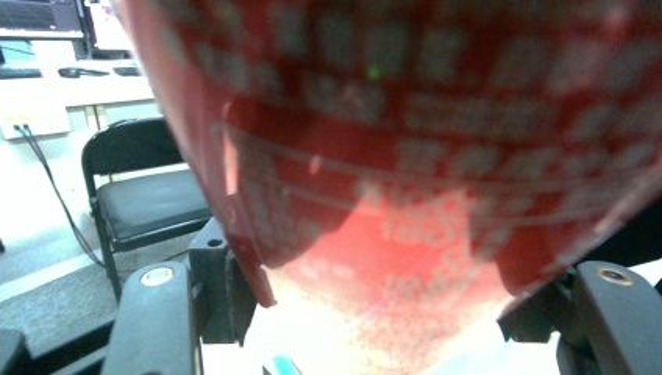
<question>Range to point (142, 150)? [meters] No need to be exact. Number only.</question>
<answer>0.92</answer>
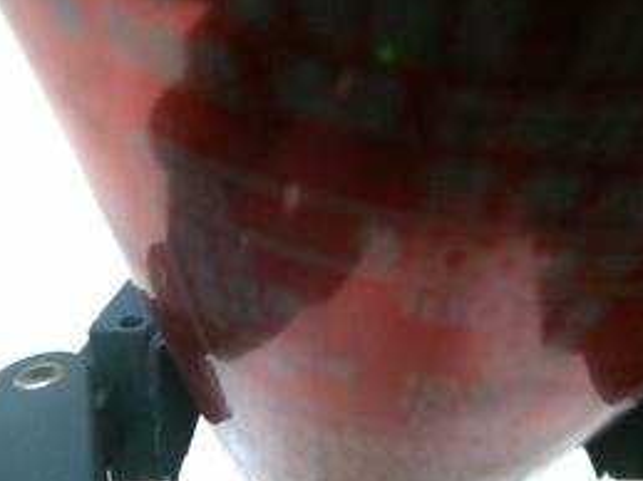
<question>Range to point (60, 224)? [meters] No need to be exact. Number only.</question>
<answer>0.23</answer>
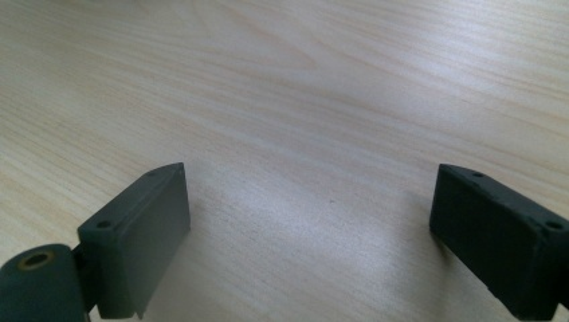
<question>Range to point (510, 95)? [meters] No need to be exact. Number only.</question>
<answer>0.13</answer>
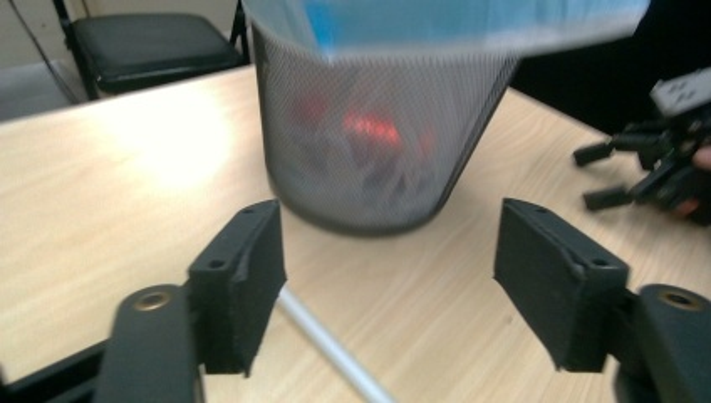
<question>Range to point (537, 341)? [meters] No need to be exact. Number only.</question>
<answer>0.27</answer>
